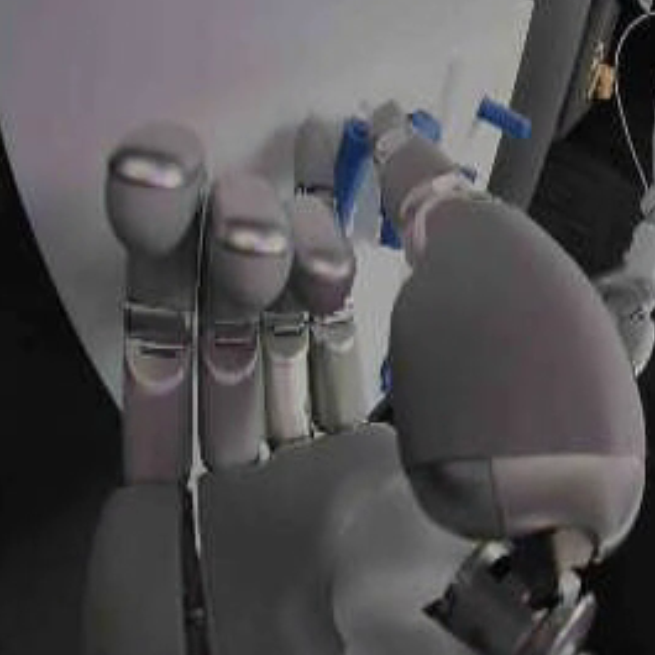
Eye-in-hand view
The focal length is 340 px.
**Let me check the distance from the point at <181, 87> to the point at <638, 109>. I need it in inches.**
roughly 126.6 inches

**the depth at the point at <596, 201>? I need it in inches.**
Around 72.0 inches.

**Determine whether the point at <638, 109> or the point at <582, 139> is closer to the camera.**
The point at <638, 109> sits closer.

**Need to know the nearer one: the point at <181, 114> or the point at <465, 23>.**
The point at <181, 114> is the nearer one.

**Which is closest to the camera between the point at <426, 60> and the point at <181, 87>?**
Closer: the point at <181, 87>

